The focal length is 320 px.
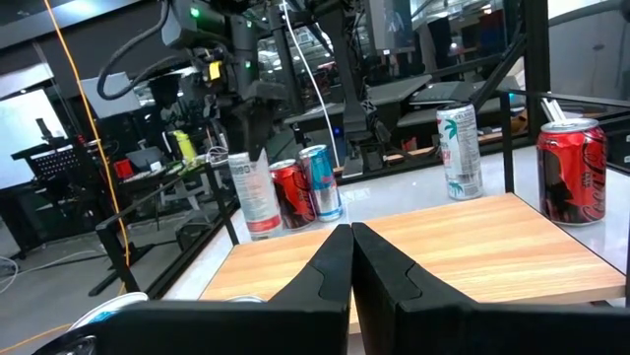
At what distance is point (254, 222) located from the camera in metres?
0.520

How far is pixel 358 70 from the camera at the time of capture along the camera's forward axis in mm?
688

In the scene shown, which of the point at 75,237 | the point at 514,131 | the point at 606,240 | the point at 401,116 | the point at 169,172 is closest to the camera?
the point at 606,240

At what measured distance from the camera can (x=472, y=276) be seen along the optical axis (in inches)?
10.86

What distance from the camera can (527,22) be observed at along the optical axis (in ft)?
2.075

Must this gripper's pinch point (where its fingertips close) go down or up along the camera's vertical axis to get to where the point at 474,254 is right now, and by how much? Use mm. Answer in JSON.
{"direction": "down", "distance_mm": 52}

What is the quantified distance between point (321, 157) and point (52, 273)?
4.325 meters

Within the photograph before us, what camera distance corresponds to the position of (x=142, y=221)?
14.033 feet

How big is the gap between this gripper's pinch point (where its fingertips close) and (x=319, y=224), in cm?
47.7

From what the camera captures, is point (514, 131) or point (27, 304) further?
point (27, 304)

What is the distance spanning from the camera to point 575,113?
661 millimetres

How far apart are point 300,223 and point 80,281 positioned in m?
3.574

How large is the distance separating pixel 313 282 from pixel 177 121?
12.251ft

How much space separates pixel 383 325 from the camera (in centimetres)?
6.8

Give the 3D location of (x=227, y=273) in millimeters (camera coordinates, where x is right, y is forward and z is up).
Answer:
(-113, 400, -116)

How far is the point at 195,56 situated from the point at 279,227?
0.943 feet

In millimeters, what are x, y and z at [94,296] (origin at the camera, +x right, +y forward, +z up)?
(-1947, 2754, -1007)

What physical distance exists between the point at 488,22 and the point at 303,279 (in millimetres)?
4169

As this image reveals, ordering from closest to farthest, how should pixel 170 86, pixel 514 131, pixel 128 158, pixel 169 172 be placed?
pixel 514 131
pixel 169 172
pixel 128 158
pixel 170 86

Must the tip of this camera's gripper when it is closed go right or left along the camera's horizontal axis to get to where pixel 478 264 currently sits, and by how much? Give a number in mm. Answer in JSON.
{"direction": "right", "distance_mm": 138}

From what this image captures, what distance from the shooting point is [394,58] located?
114.6 cm

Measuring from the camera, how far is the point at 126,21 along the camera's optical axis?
339.6cm

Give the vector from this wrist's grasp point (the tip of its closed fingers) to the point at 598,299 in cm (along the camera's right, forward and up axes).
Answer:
(20.3, 13.0, -7.1)

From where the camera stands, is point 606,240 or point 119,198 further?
point 119,198

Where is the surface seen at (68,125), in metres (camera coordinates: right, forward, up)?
(-2.790, 3.526, 0.617)

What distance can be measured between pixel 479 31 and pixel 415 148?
125.42 inches

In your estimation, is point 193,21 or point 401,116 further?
point 401,116
